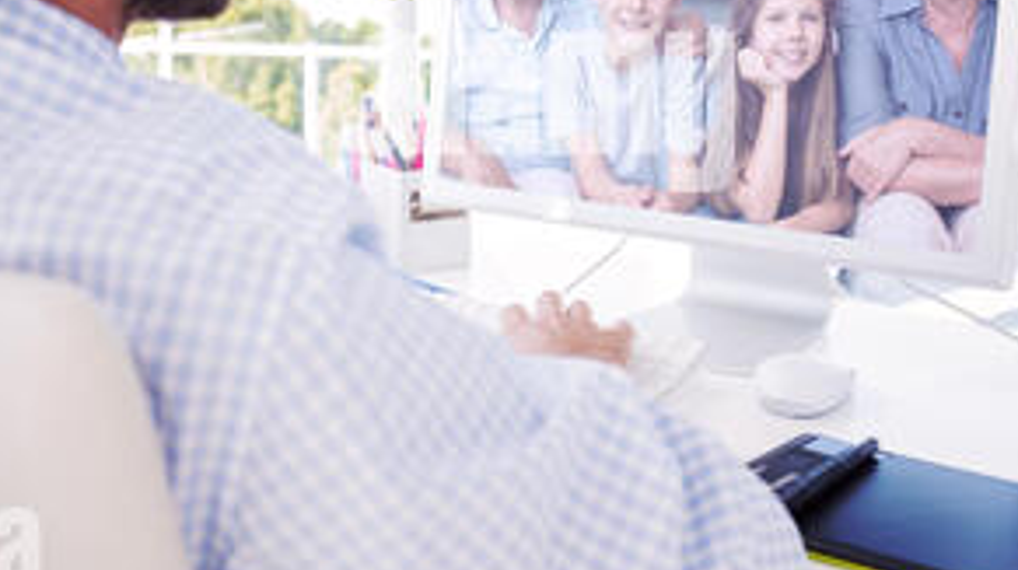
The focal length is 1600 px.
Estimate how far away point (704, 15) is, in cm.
127.3
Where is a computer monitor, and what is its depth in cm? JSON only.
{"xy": [746, 47], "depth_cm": 125.0}
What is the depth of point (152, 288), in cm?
76.9
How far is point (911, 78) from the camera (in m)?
1.182
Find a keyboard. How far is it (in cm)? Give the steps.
Location: (641, 365)
Edges: (421, 285), (694, 365)
Apparent span = √((694 - 421)² + (365 - 285)²) = 284 px
Real span ≈ 22.0 cm
Depth = focal length × real span / apparent span = 1600 × 22.0 / 284 = 123.9 cm
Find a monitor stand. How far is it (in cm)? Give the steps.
Location: (746, 305)
Edges: (638, 319), (834, 295)
Apparent span = √((834 - 638)² + (319 - 295)²) = 197 px
Real span ≈ 17.2 cm
Depth = focal length × real span / apparent span = 1600 × 17.2 / 197 = 139.7 cm
